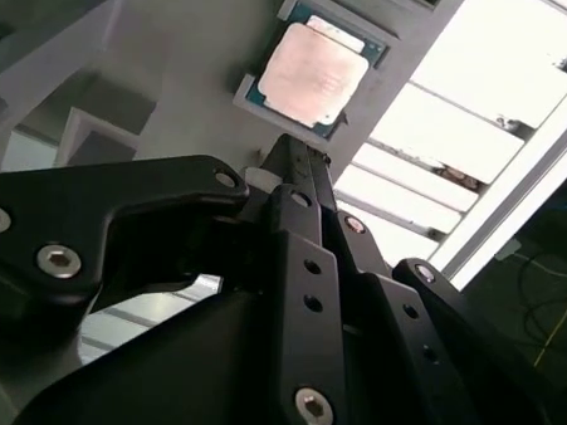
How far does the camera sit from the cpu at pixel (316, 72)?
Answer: 23.4 centimetres.
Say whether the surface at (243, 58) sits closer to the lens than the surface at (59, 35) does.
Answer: Nope.
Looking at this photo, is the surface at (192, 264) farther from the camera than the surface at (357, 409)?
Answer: Yep.
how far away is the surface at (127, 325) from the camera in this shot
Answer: 36.3 centimetres.
